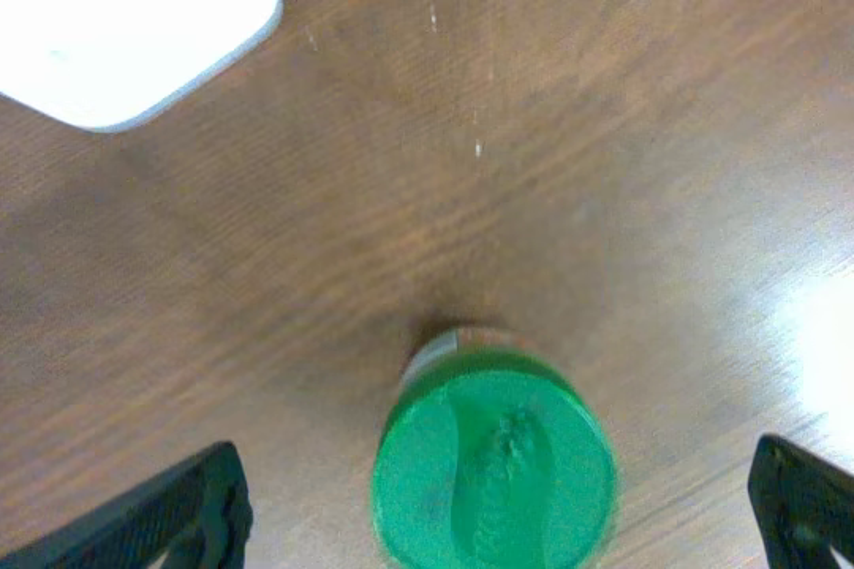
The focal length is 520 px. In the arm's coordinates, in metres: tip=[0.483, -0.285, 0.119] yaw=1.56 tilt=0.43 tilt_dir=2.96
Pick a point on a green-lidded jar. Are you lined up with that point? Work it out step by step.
Green-lidded jar: pixel (494, 497)
Where the gripper would land: (487, 414)
Gap right in the picture ≈ 0.001 m
Gap up in the picture ≈ -0.022 m
Picture right, in the arm's axes = (cos(yaw), sin(yaw)) = (cos(1.56), sin(1.56)) = (0.011, 1.000)
Picture up, in the arm's axes = (-sin(yaw), cos(yaw)) = (-1.000, 0.011)
Move = gap right × picture right + gap up × picture up = 0.001 × (0.011, 1.000) + (-0.022) × (-1.000, 0.011) = (0.022, 0.001) m
Goal = tip + move = (0.483, -0.285) + (0.022, 0.001) = (0.505, -0.284) m
Length of the move = √(0.022² + 0.001²) = 0.022 m
Lined up (within 0.02 m)? 0.022 ≥ 0.02, so no
